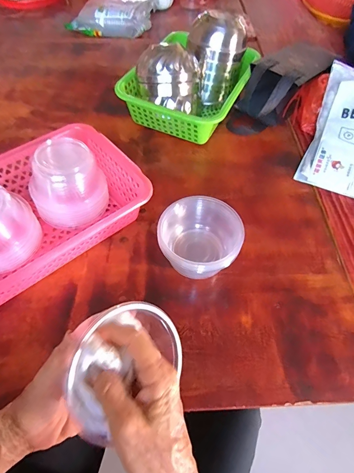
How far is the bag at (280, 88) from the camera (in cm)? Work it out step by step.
Opposite edges: (312, 44), (230, 131)
Real span: about 26.0 cm
Span in pixels = sqrt((312 - 230)^2 + (131 - 44)^2) = 120 px
Focal length: about 310 px
Depth = focal length * real span / span in pixels = 310 * 26.0 / 120 = 67.2 cm
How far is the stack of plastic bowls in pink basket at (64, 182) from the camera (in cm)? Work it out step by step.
Opposite edges: (68, 137), (68, 228)
Real span: about 14.2 cm
Span in pixels = 228 - 137 = 91 px
Depth = focal length * real span / span in pixels = 310 * 14.2 / 91 = 48.4 cm
